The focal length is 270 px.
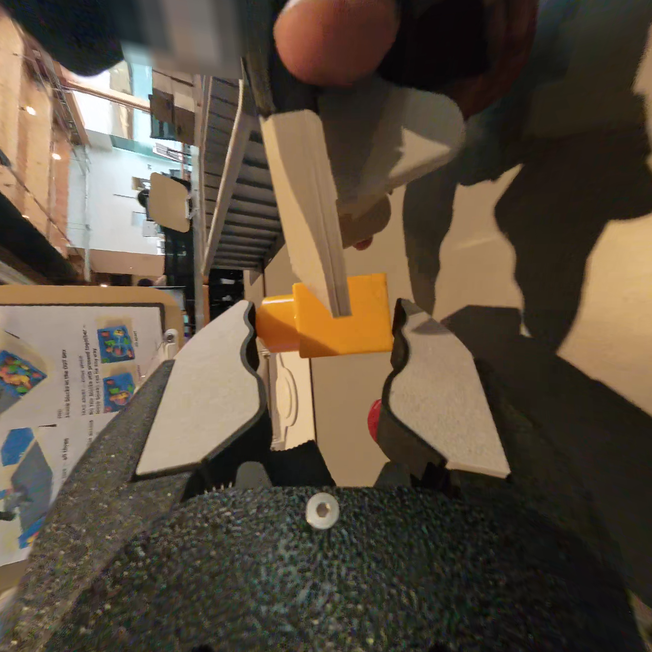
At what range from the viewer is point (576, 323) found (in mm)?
116

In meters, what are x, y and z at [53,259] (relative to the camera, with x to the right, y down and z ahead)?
(-4.068, -0.995, 4.079)

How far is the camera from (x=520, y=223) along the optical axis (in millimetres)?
135

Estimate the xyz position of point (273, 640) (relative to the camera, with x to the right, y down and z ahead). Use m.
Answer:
(-0.007, 0.041, 0.036)

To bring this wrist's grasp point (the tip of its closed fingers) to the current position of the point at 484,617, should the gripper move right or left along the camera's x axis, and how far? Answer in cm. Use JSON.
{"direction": "right", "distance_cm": 2.3}

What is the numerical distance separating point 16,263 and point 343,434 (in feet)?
18.87

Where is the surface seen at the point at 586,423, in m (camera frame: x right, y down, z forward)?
(0.108, 0.041, 0.113)

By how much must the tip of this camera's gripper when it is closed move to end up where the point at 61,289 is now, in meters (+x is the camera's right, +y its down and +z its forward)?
(-0.326, -0.038, 0.186)

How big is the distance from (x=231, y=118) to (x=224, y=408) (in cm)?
60.0

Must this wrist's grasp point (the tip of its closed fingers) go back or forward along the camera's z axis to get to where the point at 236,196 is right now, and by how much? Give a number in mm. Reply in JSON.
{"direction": "forward", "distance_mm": 184}

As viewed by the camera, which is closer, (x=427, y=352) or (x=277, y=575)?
(x=277, y=575)

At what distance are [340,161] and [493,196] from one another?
11.0 cm

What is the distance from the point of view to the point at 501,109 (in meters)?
0.14

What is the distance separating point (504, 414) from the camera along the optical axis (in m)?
0.07

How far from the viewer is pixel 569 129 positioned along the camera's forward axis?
0.385 ft

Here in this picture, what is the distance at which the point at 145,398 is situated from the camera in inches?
3.08

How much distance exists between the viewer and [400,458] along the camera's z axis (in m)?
0.06

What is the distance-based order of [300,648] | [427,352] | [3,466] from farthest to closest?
[3,466]
[427,352]
[300,648]

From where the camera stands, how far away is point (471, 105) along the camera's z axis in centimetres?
11.0

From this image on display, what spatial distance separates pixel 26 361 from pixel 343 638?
0.45 meters

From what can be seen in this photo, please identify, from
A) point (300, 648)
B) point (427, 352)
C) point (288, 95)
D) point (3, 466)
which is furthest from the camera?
point (3, 466)

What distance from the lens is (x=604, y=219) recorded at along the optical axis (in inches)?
4.25

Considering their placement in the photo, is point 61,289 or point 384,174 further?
point 61,289

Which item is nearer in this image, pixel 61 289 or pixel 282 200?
pixel 282 200

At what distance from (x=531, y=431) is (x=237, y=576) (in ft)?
0.24

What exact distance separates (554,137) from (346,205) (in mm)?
115

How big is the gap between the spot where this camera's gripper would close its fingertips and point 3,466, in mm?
423
